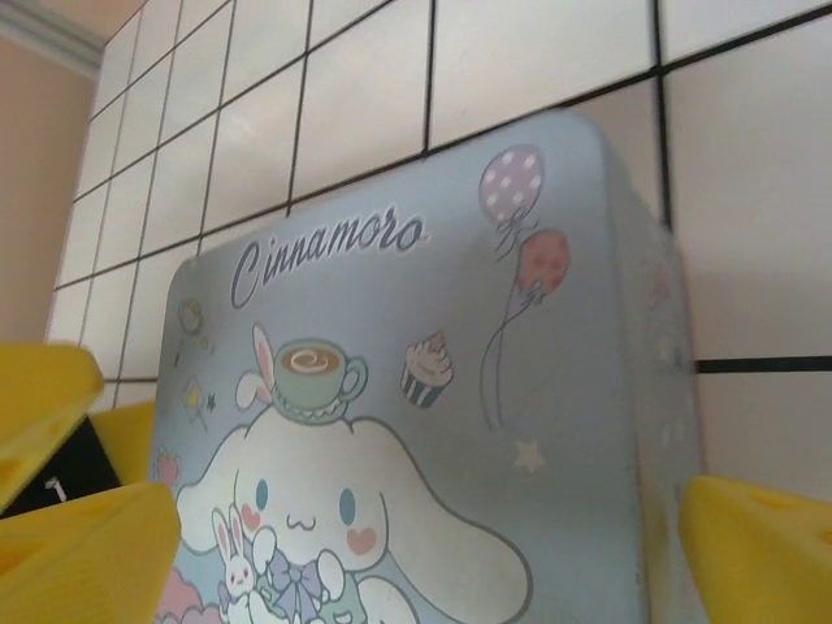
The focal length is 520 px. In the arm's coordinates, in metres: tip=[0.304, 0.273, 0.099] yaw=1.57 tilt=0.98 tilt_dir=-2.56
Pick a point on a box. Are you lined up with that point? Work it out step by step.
Box: at (430, 390)
Where the gripper would land if lowered vertically: (466, 504)
Offset right in the picture ≈ -0.007 m
Offset up in the picture ≈ 0.024 m
Picture right, in the arm's axes = (cos(yaw), sin(yaw)) = (cos(1.57), sin(1.57)) = (0.001, 1.000)
Picture up, in the arm's axes = (-sin(yaw), cos(yaw)) = (-1.000, 0.001)
Move = offset right * picture right + offset up * picture up = -0.007 * (0.001, 1.000) + 0.024 * (-1.000, 0.001) = (-0.024, -0.007) m
Goal = tip + move = (0.304, 0.273) + (-0.024, -0.007) = (0.280, 0.266) m
Length of the move = sqrt((-0.024)^2 + (-0.007)^2) = 0.025 m
Lined up (within 0.02 m)? 0.025 >= 0.02, so no
